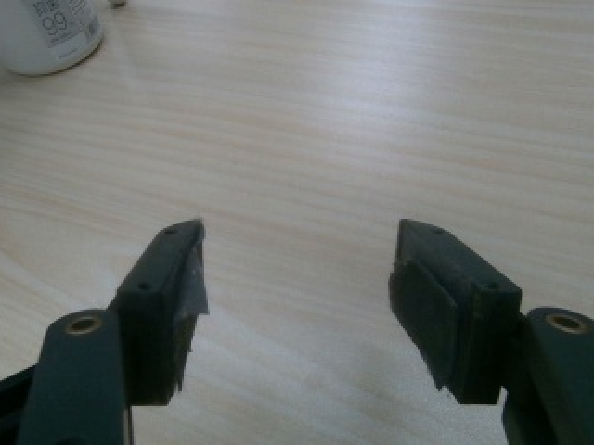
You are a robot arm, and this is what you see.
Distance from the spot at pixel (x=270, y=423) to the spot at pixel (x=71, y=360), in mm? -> Looks like 86 mm.
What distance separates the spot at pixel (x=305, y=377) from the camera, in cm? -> Somewhere near 13.4 cm.
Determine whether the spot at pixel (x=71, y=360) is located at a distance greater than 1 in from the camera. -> Yes.
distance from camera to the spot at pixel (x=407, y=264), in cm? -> 9.6 cm, roughly.
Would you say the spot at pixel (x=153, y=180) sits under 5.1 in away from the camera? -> No.
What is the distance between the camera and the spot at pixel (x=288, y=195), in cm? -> Looks like 17.9 cm.
